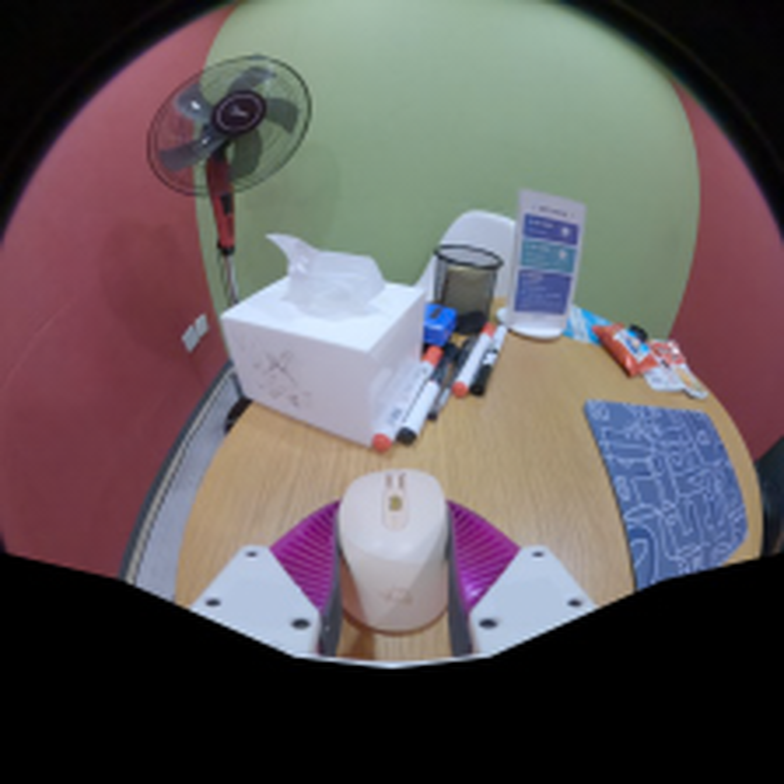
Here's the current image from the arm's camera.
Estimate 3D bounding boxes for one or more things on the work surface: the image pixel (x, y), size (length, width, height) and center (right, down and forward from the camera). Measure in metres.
1. whiteboard marker: [428, 393], [0.100, 0.016, 0.017], [0.030, 0.010, 0.277] m

